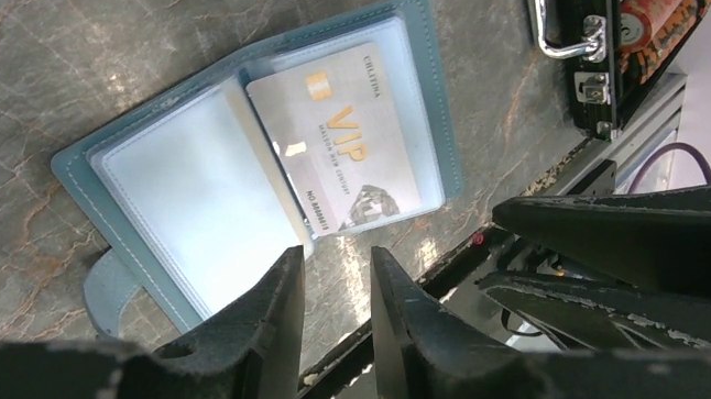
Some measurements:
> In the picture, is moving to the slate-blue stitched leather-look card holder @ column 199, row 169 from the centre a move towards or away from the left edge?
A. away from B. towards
B
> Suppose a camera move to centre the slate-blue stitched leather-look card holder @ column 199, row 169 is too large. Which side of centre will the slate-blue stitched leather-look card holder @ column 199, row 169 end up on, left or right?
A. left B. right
B
